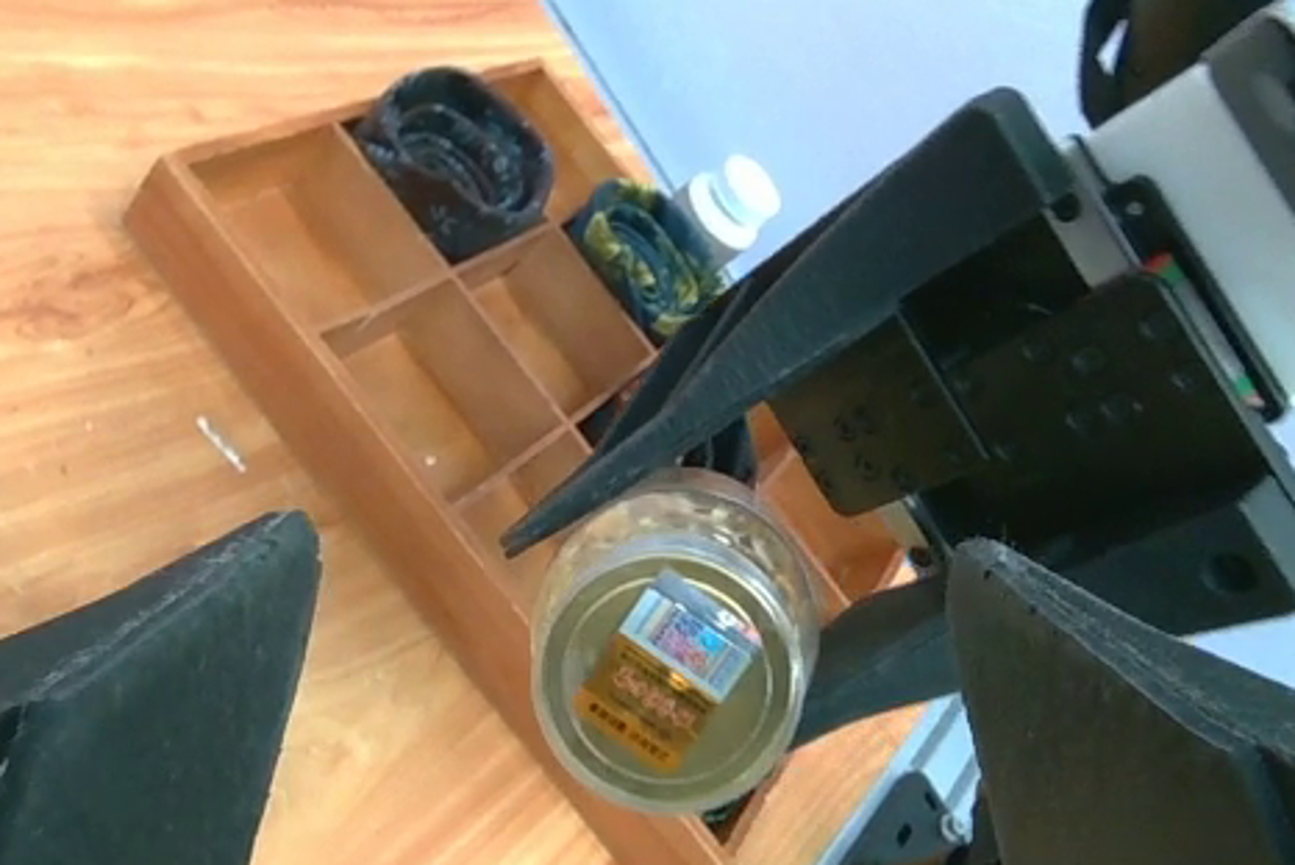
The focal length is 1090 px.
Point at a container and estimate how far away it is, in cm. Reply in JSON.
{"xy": [676, 627], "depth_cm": 15.5}
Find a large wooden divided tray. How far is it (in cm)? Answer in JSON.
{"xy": [429, 385], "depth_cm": 49.5}
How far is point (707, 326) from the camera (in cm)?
24.2
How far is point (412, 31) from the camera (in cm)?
61.9
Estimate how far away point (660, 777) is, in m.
0.156
